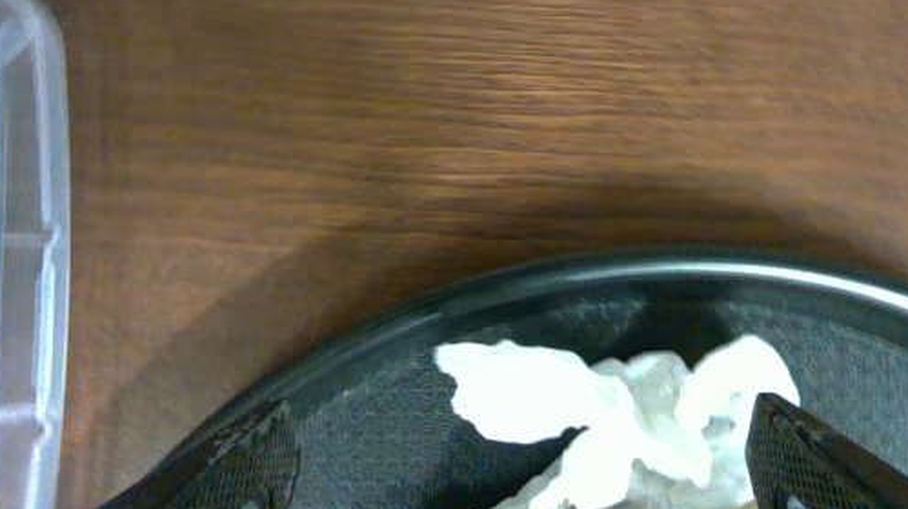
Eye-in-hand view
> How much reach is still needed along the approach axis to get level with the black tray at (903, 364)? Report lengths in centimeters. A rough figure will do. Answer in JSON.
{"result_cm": 6}
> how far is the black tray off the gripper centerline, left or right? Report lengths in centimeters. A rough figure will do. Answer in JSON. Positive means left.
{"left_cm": -11}
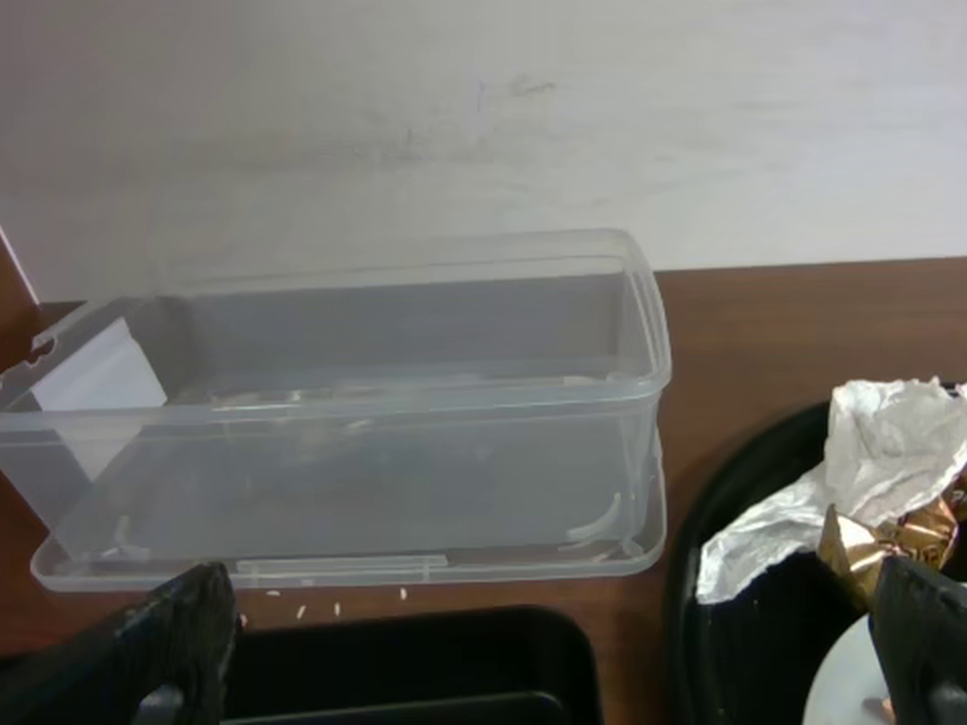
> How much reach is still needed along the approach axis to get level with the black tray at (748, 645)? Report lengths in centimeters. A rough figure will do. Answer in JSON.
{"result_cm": 12}
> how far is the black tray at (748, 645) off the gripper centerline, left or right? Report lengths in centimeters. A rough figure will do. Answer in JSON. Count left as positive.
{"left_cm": -8}
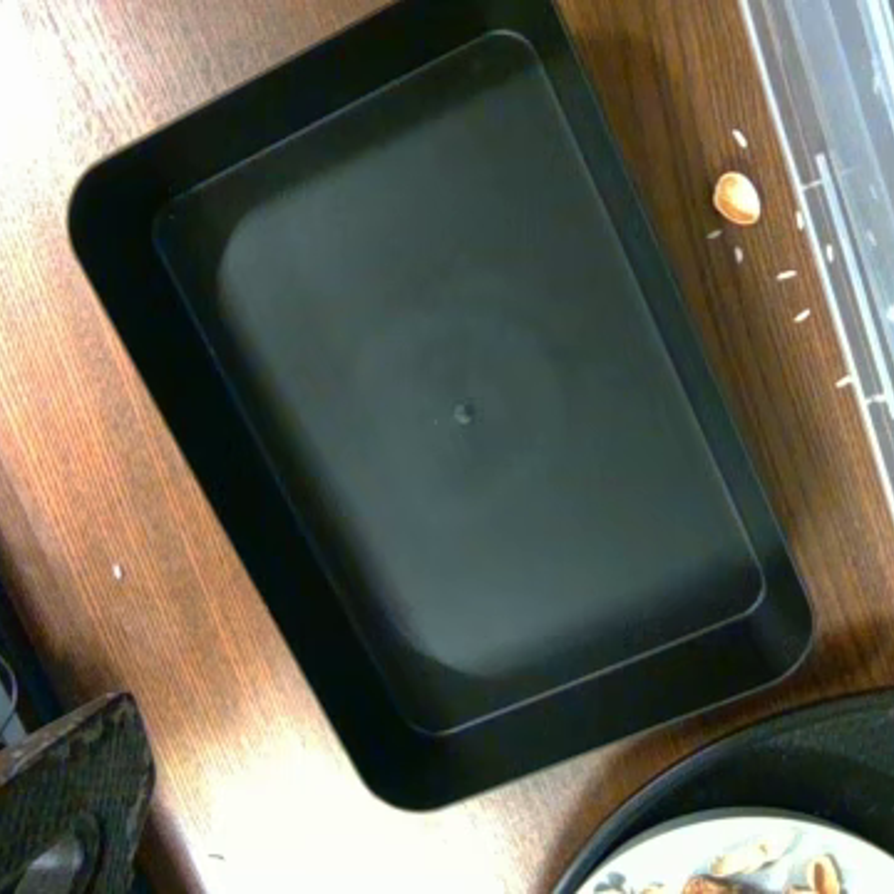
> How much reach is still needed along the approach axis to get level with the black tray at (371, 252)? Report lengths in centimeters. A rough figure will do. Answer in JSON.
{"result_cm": 24}
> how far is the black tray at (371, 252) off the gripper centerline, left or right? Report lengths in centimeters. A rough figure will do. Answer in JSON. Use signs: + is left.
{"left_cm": 7}
